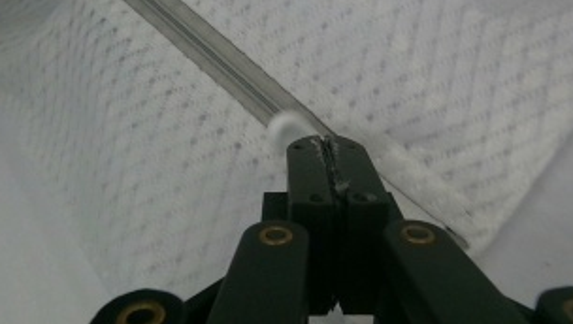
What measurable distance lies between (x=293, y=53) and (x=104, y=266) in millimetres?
96

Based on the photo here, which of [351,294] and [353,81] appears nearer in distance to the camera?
[351,294]

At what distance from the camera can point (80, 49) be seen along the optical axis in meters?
0.16

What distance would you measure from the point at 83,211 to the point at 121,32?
0.07 metres

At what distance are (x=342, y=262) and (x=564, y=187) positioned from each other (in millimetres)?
66

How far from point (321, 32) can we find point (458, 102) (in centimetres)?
5.0

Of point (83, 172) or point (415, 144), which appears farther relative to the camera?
point (83, 172)

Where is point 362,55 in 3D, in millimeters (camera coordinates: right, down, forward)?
(24, -34, 129)

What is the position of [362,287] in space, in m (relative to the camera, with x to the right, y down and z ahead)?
(0.014, 0.023, 0.075)

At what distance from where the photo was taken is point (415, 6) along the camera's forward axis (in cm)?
12.7

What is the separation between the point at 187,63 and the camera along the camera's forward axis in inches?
5.74

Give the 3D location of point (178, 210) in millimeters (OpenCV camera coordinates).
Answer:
(-31, 14, 117)

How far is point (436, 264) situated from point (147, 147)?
0.329 ft

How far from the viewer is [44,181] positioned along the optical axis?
6.51 inches

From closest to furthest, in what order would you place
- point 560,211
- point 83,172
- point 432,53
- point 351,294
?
point 351,294 < point 560,211 < point 432,53 < point 83,172

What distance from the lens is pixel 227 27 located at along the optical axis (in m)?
0.15

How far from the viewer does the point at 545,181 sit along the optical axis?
0.336ft

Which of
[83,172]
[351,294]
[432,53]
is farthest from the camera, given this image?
[83,172]

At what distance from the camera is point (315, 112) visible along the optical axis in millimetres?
123

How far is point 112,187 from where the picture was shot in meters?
0.14

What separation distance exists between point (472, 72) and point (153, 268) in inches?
4.20

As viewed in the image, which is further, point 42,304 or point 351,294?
point 42,304

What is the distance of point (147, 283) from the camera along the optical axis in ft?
0.38
